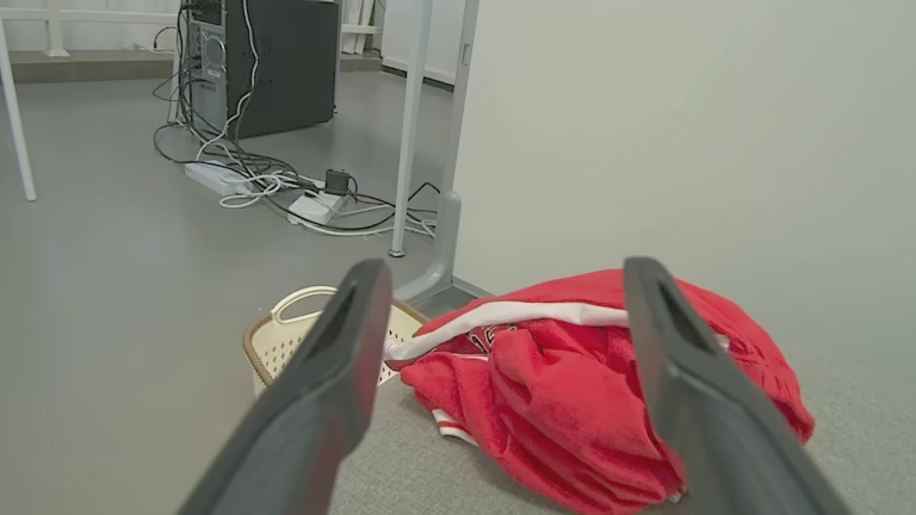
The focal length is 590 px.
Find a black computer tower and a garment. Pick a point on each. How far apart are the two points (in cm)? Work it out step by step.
Black computer tower: pixel (296, 32), depth ≈ 180.6 cm
Garment: pixel (518, 366), depth ≈ 28.3 cm
Gap in the image plane ≈ 99.2 cm
Depth gap = 180.6 - 28.3 = 152.3 cm
Straight-line distance = √(gap in the image plane² + depth gap²) = √(99.2² + 152.3²) = 181.8 cm
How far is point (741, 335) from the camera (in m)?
0.328
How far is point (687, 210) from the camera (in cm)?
84.2
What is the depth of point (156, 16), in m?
2.219
